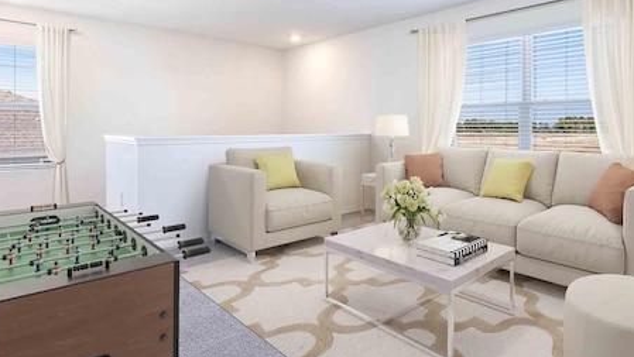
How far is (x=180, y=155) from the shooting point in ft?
12.1

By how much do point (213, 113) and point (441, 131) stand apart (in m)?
3.31

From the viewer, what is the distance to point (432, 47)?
4.33 m

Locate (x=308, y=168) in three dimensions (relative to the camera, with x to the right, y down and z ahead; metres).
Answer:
(-0.07, -0.10, 4.00)

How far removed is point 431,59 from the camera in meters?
4.36

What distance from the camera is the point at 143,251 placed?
1452 millimetres

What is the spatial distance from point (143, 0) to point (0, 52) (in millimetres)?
1652

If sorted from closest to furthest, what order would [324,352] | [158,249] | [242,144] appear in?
[158,249] → [324,352] → [242,144]

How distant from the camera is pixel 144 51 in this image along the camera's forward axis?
5.26 meters

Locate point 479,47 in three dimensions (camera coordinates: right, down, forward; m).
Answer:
(1.71, -1.38, 4.07)

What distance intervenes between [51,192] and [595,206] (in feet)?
17.4

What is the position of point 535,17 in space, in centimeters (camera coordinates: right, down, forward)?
(206, -151, 359)

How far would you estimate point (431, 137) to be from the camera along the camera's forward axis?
4.38 metres

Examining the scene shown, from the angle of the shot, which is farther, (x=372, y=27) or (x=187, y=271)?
(x=372, y=27)

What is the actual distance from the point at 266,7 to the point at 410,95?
188 cm

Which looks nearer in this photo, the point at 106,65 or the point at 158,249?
the point at 158,249

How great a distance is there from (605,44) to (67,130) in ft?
17.9

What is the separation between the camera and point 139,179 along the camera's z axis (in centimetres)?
350

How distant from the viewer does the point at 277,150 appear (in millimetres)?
4072

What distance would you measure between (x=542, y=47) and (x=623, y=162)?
4.50ft

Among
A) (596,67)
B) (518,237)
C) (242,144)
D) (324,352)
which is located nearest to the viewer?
(324,352)

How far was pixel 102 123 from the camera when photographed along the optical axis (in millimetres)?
5046

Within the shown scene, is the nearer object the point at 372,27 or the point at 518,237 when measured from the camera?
the point at 518,237
